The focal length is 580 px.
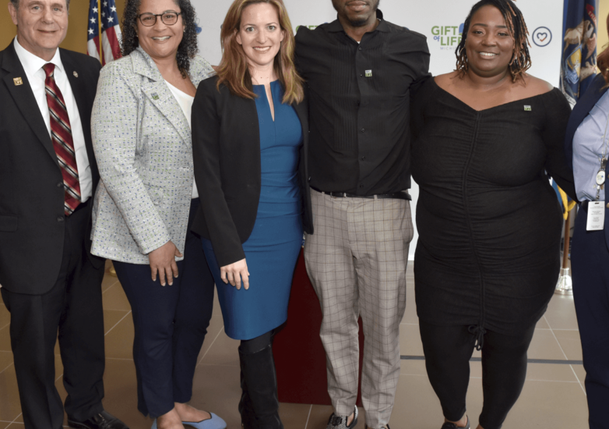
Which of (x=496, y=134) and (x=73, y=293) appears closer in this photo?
(x=496, y=134)

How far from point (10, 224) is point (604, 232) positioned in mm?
2038

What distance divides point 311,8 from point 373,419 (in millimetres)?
3428

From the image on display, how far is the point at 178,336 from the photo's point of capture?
8.12 feet

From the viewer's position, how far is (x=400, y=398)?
2.84 metres

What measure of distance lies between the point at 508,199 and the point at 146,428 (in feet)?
6.12

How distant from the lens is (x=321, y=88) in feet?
7.08

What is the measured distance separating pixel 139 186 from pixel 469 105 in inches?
46.7

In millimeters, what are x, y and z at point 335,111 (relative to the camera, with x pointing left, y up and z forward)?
(-114, 376, 2129)

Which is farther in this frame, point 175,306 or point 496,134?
point 175,306

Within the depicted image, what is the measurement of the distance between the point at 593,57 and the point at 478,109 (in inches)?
104

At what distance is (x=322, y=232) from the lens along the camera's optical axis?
222cm

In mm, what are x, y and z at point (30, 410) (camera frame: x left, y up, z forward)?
(1054, -756, 2339)

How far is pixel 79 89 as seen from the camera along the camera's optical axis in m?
2.29

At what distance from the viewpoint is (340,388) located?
7.86 feet

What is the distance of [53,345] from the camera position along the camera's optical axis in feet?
7.72

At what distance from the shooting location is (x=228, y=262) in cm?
205

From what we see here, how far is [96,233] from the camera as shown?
2186 millimetres

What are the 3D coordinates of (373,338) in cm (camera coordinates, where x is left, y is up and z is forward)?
(-27, -48, 229)

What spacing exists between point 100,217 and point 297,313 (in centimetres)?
99
